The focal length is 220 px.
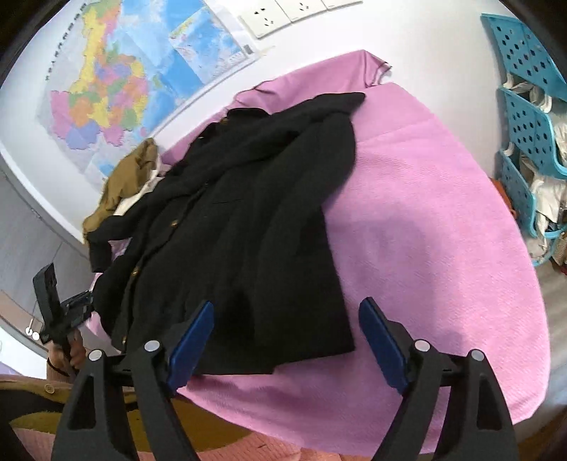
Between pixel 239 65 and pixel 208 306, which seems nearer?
pixel 208 306

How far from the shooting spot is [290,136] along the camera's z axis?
24.3 centimetres

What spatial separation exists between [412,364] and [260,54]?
57.7 cm

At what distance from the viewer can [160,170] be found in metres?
0.538

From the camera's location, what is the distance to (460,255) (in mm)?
99

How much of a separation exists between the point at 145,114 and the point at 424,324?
0.775 m

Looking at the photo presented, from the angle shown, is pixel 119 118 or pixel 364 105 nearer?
pixel 364 105

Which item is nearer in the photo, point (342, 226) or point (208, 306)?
point (208, 306)

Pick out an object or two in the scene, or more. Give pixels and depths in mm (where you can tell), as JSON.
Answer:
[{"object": "black coat", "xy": [248, 213]}, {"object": "brown garment", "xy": [128, 177], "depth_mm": 446}, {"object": "wall map", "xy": [124, 78]}, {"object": "pink sheet", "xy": [443, 248], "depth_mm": 107}]

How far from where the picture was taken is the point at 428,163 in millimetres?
146

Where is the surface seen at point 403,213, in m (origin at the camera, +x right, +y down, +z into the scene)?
(0.082, -0.019, 0.135)

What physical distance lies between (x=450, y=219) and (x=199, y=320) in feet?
0.518

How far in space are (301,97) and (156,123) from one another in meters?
0.444

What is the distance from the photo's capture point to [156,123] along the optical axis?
519 millimetres

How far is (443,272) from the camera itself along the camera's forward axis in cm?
10.1

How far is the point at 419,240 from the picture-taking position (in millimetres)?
119

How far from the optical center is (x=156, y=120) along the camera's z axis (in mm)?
510

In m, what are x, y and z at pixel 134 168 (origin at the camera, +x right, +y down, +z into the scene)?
(-0.387, -0.189, 0.445)
